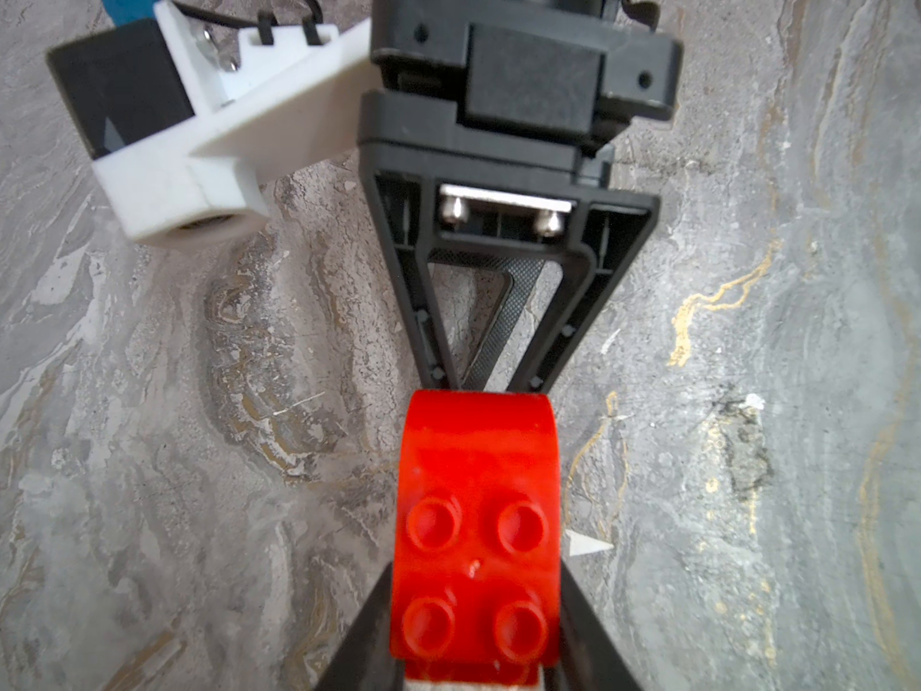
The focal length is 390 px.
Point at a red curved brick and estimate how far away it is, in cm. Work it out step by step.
Pixel: (478, 478)
Endpoints: (396, 533), (559, 541)
Span in the image = sqrt((559 - 396)^2 + (541 - 533)^2) = 163 px
Physical span ≈ 3.0 cm
Depth = focal length * physical span / span in the image = 390 * 3.0 / 163 = 7.2 cm
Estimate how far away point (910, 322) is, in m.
0.169
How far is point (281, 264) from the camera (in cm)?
19.7
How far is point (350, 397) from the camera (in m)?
0.183
